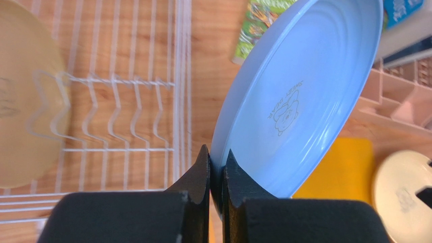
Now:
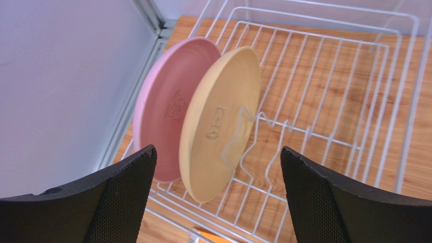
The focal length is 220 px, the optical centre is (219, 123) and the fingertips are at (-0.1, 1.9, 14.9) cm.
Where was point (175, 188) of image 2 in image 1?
out of view
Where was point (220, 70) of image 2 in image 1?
out of view
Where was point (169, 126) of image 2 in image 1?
out of view
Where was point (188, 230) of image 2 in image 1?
[31, 219]
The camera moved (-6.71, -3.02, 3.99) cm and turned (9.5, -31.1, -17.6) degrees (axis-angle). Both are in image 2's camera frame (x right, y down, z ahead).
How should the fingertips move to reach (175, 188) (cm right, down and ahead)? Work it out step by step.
Match in image 1: out of view, so can't triangulate
Depth ≈ 37.8 cm
Right of the camera = (x - centre x) × depth / focal length = (175 - 219) × 37.8 / 220 = -7.6 cm
Down from the camera = (y - centre y) × depth / focal length = (188 - 123) × 37.8 / 220 = 11.2 cm
From the fingertips = (right, down, depth) - fingertips = (-7.6, 11.2, 37.8) - (-0.1, 1.9, 14.9) = (-7.5, 9.3, 22.9) cm
Between the fingers? no
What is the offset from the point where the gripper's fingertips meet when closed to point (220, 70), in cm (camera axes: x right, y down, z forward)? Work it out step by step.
Match in image 1: out of view, so can't triangulate
Depth ≈ 21.2 cm
Right of the camera = (x - centre x) × depth / focal length = (220 - 219) × 21.2 / 220 = 0.1 cm
Down from the camera = (y - centre y) × depth / focal length = (70 - 123) × 21.2 / 220 = -5.1 cm
From the fingertips = (right, down, depth) - fingertips = (0.1, -5.1, 21.2) - (-0.1, 1.9, 14.9) = (0.2, -7.0, 6.3) cm
Between the fingers? no
